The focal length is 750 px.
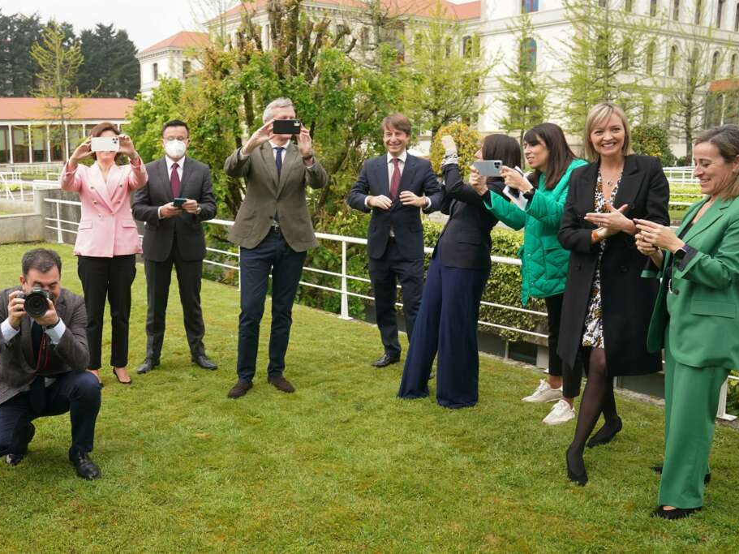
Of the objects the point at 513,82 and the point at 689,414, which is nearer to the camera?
the point at 689,414

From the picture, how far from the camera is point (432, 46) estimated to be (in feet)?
117

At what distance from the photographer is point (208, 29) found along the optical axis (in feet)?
56.7

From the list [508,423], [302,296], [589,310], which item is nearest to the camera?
[589,310]

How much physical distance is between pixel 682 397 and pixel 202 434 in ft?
9.45

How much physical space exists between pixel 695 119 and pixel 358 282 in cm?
3701

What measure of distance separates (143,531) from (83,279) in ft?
8.79

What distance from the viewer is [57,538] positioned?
347cm

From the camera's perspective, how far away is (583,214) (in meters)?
4.20

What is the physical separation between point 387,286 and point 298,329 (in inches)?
69.3

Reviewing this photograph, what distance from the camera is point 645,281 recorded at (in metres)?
4.06

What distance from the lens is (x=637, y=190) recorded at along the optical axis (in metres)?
4.06

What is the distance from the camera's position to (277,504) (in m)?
3.84

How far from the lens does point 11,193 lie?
27.8 meters

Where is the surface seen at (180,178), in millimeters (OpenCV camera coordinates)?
(-1563, -819, 6147)

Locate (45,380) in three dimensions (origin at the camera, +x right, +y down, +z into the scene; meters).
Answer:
(-1.81, 0.58, 4.14)

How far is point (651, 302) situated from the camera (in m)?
4.06

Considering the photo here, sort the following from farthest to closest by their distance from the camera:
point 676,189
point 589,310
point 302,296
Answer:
point 676,189 → point 302,296 → point 589,310

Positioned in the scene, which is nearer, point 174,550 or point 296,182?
point 174,550

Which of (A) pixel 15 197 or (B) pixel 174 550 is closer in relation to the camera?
(B) pixel 174 550

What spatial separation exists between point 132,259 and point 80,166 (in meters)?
0.80

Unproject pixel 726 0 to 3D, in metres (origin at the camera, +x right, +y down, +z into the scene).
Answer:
(22.66, -17.57, 48.07)

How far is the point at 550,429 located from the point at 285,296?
2.19 meters
